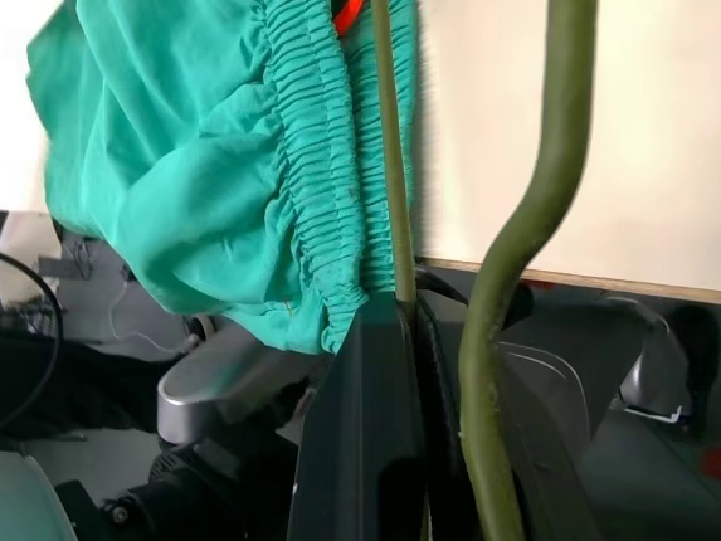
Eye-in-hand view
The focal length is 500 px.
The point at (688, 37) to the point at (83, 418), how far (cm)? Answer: 110.2 cm
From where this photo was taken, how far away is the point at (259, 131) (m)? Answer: 0.138 m
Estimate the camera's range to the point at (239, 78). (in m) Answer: 0.142 m
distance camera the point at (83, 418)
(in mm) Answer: 958 mm
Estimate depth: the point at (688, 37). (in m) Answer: 0.101 m
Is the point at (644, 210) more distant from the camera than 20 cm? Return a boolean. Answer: false
